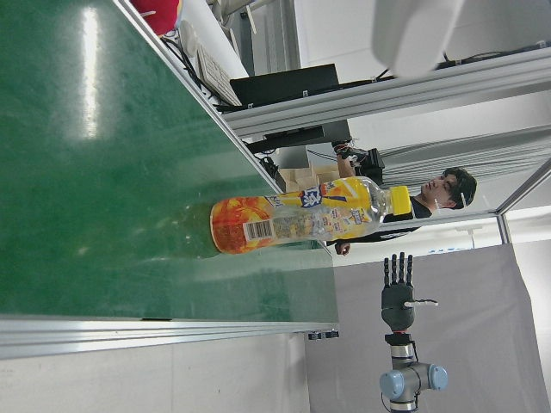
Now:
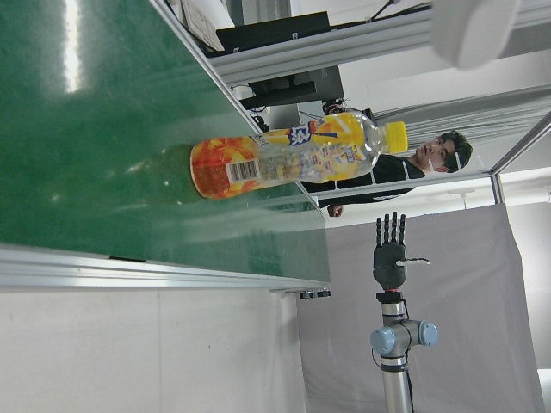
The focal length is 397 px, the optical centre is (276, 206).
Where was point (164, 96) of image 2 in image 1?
[188, 164]
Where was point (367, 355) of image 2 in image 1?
[376, 398]
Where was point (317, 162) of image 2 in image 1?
[327, 223]
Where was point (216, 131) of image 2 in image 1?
[234, 189]
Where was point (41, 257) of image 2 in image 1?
[89, 324]
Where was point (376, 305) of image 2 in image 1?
[385, 347]
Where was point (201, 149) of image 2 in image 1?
[221, 209]
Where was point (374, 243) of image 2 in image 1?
[381, 284]
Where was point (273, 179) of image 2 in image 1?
[286, 237]
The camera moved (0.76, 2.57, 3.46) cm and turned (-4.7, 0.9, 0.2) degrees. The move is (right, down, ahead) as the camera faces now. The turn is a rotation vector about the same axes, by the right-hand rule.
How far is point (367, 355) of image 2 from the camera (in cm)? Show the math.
In image 1: (376, 398)
Lens distortion: small
Corrected for the turn = (376, 398) rotated by (4.7, -0.9, -0.2) degrees = (367, 358)
Parallax in y = 358 − 355 = 3 px, too small to triangulate
Depth ≈ 168.3 cm
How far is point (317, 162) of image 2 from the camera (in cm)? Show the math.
In image 1: (327, 223)
Lens distortion: small
Corrected for the turn = (327, 223) rotated by (4.7, -0.9, -0.2) degrees = (321, 190)
Parallax in y = 190 − 162 = 28 px
Pixels from centre = 190 − 206 = -16 px
Depth = (focal length × move down − pixels from centre × move ahead) / parallax = (397 × 2.57 − (-16) × 3.46) / 28 = (1020.29 − (-55.36)) / 28 = 1075.65 / 28 = 38.4 cm
